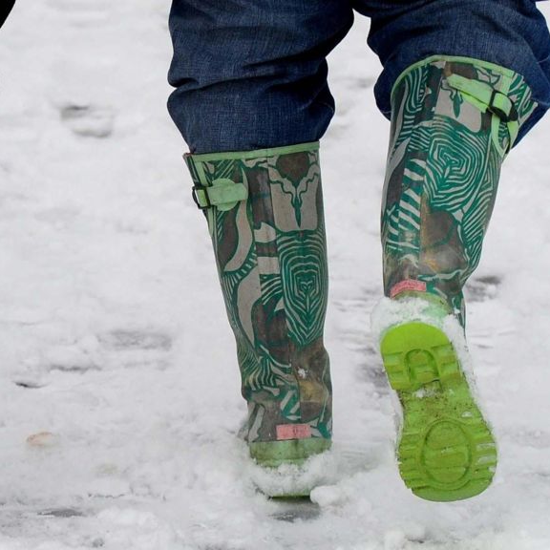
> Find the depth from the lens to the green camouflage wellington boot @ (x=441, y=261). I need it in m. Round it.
1.72 meters.
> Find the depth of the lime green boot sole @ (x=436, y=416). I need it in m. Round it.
1.69 meters.
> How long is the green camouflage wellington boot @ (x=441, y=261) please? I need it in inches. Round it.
17 inches.
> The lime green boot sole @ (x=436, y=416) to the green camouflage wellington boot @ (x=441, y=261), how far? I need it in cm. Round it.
15 centimeters.
